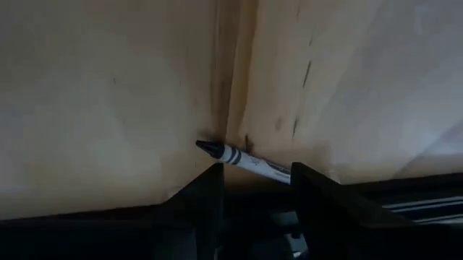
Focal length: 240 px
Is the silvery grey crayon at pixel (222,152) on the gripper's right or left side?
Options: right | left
left
